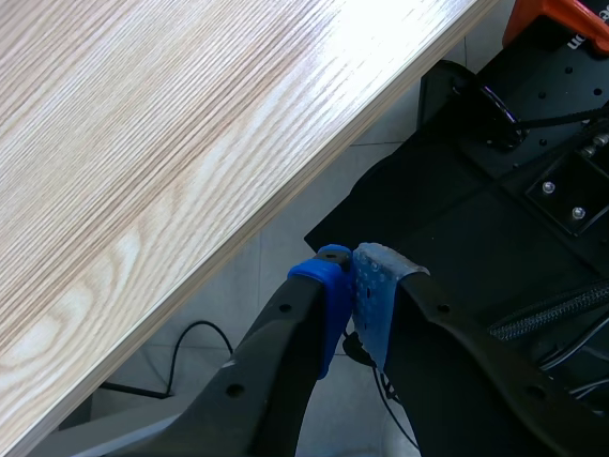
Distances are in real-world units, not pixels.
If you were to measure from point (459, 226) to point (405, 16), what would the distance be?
0.230 m

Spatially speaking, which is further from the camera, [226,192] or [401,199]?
[401,199]

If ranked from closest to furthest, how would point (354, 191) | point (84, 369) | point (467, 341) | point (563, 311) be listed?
1. point (467, 341)
2. point (84, 369)
3. point (563, 311)
4. point (354, 191)

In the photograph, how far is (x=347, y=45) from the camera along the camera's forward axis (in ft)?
0.565

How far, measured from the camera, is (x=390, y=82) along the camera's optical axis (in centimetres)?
16.4

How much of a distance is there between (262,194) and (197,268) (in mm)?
42

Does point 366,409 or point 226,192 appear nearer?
point 226,192

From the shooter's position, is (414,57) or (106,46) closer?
(414,57)

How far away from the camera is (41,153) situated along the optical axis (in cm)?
21.1

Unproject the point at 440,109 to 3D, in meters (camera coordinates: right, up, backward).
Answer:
(0.124, 0.108, -0.383)

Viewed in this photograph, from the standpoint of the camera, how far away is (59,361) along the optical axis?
0.190m

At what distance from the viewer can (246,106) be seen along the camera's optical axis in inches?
7.15

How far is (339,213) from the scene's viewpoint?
40.3 cm

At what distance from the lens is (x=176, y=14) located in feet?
0.656

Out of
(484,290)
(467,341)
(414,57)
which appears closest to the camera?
(467,341)

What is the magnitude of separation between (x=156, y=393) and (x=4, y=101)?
3.252 feet

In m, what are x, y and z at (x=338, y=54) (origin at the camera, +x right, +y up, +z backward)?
(0.014, 0.071, -0.173)

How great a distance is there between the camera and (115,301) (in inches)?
7.31

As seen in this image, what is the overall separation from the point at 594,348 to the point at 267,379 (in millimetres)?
330

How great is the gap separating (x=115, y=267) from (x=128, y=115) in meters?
0.070

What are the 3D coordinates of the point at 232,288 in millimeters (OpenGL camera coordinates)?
(-179, -151, -1061)

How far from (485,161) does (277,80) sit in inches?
9.74

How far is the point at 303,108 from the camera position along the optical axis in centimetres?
17.4
